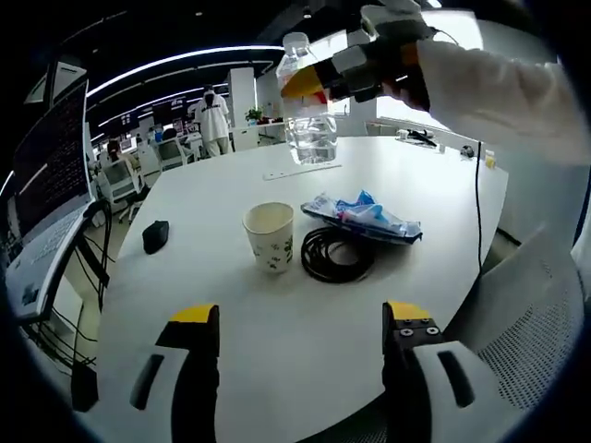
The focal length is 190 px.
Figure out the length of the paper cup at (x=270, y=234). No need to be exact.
about 10 cm
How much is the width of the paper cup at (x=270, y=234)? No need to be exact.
about 5 cm
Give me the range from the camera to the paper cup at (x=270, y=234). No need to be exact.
about 22 cm
